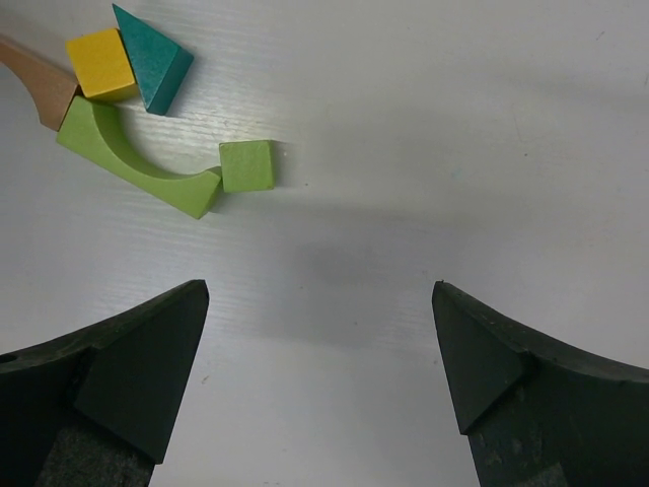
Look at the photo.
Quick one: in the image, is the green arch right of the green cube at (246, 165) or left of it?

left

In the frame, is the yellow cube at (100, 63) to the right or to the left of the green cube at (246, 165)?

left

which way to slide the teal triangle so it lines up with the gripper, left or right in the photo?

right

